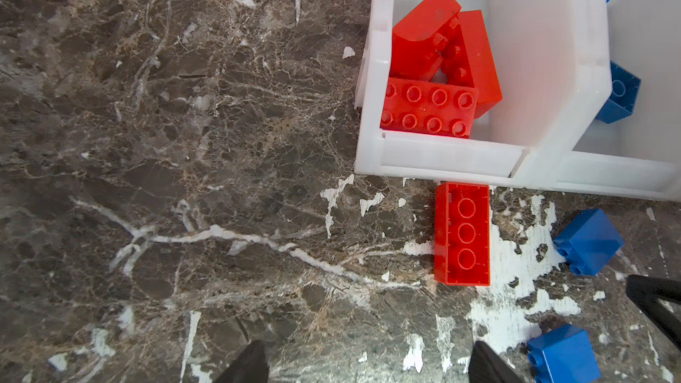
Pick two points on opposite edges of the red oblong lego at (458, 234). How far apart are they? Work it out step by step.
True size ≈ 3.7 cm
Edge pixels: (435, 234), (489, 234)
Size in the image = 489 − 435 = 54 px
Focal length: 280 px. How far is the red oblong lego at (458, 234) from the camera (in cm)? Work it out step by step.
Distance = focal length × true size / size in the image = 280 × 3.7 / 54 = 19.2 cm
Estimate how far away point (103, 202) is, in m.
0.18
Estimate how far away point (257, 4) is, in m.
0.21
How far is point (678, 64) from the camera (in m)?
0.20
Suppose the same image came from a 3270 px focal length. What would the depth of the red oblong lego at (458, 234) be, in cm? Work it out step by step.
Distance = focal length × true size / size in the image = 3270 × 3.7 / 54 = 224.1 cm
